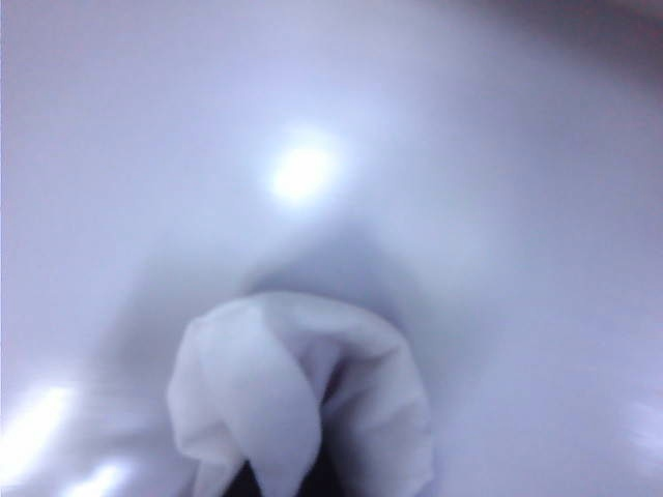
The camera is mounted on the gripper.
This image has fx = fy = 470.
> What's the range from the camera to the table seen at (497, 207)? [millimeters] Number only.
108
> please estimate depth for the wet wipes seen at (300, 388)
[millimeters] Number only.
103
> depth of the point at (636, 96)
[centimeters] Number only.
10.6
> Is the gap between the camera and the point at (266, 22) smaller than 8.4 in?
yes
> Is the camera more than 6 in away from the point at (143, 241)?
no
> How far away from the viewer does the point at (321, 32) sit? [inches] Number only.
4.2
